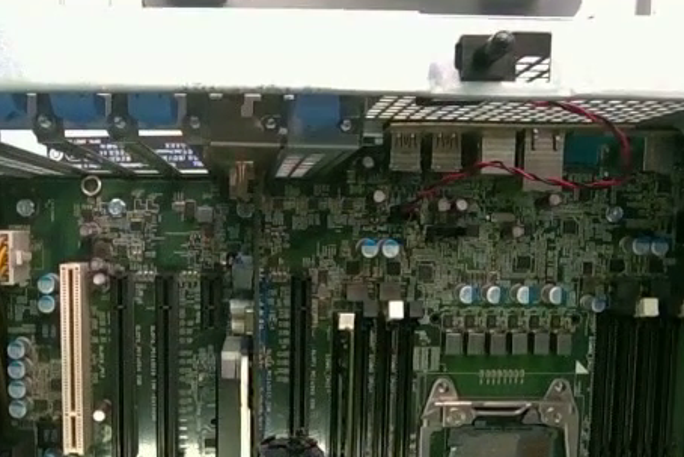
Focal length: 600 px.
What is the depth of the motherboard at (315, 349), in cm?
27.8
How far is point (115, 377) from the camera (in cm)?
27.3
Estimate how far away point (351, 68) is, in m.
0.119
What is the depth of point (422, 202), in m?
0.269
